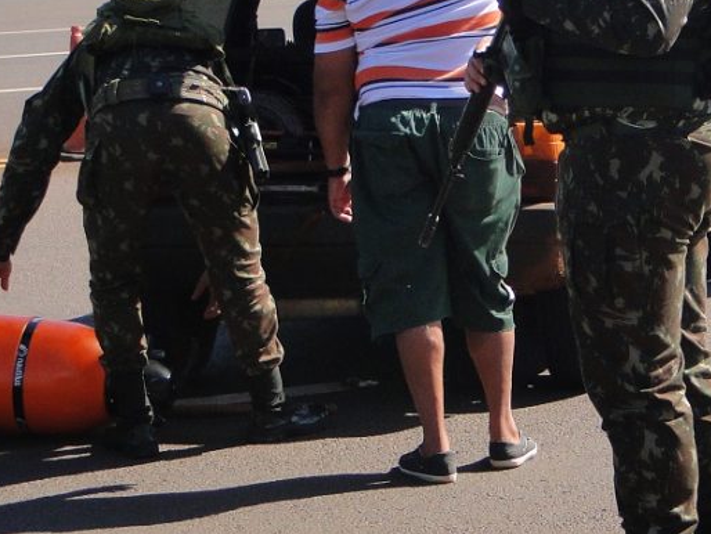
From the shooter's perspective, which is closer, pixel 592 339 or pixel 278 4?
pixel 592 339

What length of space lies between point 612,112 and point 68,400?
2599 millimetres

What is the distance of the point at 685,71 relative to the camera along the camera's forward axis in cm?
353

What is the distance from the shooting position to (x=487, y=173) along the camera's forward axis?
485 centimetres

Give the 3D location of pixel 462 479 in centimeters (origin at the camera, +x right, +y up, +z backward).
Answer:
(31, -61, -512)

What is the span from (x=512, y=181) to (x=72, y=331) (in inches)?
62.9

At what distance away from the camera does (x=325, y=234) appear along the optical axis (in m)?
5.69

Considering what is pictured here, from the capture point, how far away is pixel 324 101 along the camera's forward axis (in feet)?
16.4

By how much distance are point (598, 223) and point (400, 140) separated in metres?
1.33

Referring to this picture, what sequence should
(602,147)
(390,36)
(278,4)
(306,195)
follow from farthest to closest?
(278,4), (306,195), (390,36), (602,147)

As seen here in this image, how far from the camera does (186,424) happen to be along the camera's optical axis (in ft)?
19.2

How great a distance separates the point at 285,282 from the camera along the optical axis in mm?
5782

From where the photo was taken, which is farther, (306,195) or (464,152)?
(306,195)

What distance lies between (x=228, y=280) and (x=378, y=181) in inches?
27.0

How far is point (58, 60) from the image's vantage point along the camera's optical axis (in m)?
15.3

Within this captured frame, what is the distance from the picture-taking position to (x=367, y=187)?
493cm

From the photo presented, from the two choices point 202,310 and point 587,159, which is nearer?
point 587,159

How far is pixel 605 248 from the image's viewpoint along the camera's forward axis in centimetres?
360

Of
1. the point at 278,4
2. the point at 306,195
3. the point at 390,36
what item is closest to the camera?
the point at 390,36

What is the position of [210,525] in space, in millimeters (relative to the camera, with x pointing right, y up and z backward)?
(-390, -700, -4853)

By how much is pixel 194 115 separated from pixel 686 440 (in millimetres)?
2051

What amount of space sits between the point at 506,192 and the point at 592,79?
1.42 meters

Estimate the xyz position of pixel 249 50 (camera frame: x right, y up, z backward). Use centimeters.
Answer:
(-40, 83, -677)
